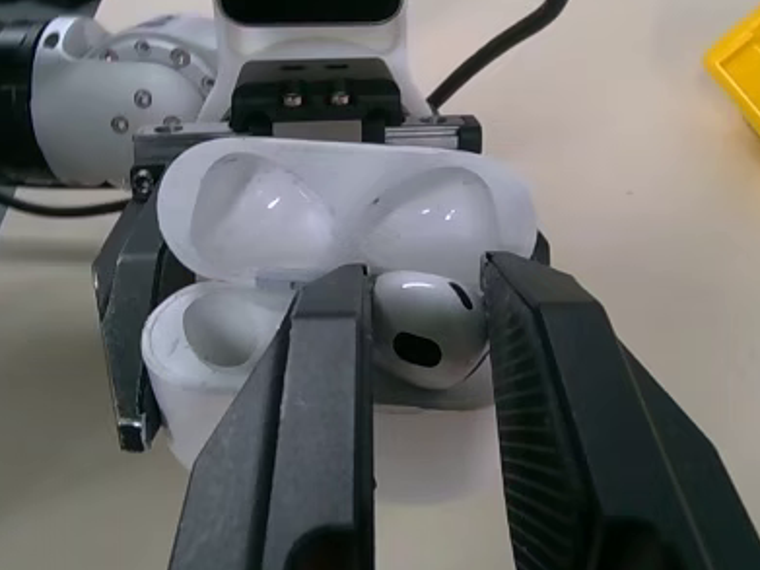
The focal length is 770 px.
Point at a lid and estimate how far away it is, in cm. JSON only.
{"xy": [255, 211], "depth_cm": 10.9}
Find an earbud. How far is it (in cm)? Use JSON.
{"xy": [428, 318], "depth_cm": 9.6}
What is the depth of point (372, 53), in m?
0.18
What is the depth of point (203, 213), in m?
0.11
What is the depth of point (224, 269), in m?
0.11
